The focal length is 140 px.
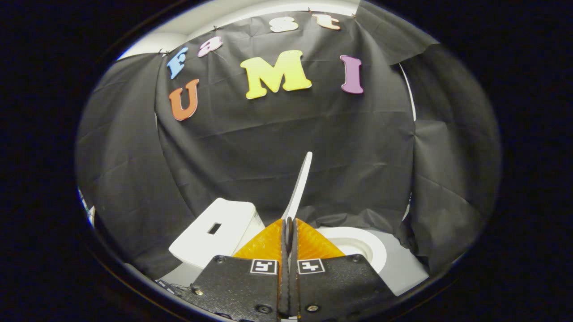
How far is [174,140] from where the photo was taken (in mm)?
875

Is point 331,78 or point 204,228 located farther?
point 331,78

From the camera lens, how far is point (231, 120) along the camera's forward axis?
850mm

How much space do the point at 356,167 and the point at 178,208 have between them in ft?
4.670

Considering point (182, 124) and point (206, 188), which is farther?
point (206, 188)

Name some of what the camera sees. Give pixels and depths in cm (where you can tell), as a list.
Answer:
- white toilet lid (301, 185)
- white toilet tank (215, 230): 37.6 cm

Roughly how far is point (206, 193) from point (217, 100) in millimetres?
881

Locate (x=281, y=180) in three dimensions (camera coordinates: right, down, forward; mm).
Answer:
(-65, 138, 1005)

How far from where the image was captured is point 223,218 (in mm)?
439

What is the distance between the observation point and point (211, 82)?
73.6 cm

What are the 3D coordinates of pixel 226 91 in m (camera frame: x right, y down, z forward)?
(-0.423, -0.543, 0.766)

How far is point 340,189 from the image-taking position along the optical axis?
100.7 cm

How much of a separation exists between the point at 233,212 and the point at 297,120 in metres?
0.663

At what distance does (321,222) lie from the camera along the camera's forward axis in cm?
113.1

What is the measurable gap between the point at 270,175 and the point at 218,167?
0.409 metres

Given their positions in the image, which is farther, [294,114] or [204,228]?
[294,114]

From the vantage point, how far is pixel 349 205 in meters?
1.024

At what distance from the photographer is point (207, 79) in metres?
0.721
